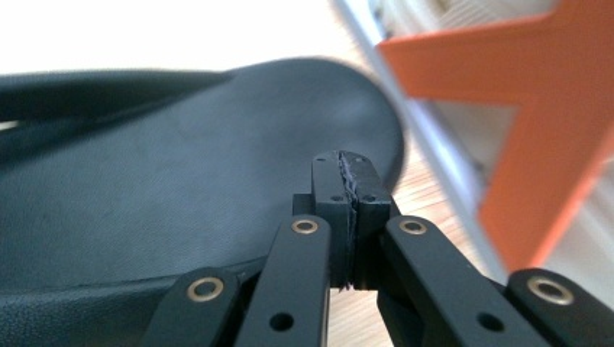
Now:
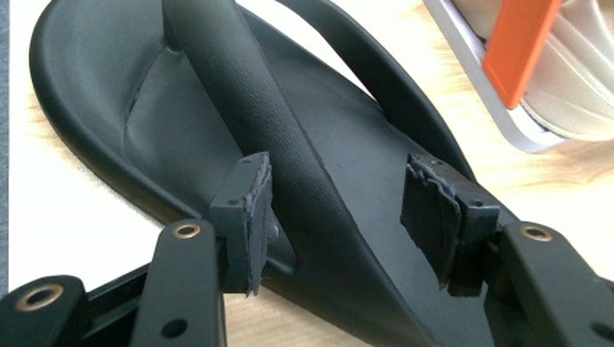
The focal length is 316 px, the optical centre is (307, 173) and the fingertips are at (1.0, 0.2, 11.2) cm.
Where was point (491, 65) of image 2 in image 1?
[489, 216]
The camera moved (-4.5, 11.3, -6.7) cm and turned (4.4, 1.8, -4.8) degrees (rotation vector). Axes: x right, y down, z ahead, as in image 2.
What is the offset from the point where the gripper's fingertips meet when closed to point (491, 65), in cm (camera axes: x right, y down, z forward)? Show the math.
Match in image 1: (489, 216)
Lens distortion: small
Corrected for the turn = (489, 216) rotated by (-4.4, -1.8, 4.8) degrees = (473, 255)
Shift in y = 255 − 65 = 190 px
Pixels from centre = 255 − 173 = 82 px
Depth = (focal length × move down − pixels from centre × move ahead) / shift = (316 × 11.3 − 82 × (-6.7)) / 190 = (3570.8 − (-549.4)) / 190 = 4120.2 / 190 = 21.7 cm
Right of the camera ≈ 12.8 cm
Down from the camera ≈ -7.5 cm
Offset = (right, down, depth) − fingertips = (12.8, -7.5, 21.7) − (1.0, 0.2, 11.2) = (11.8, -7.7, 10.5) cm
Would the fingertips close on that exact spot? no
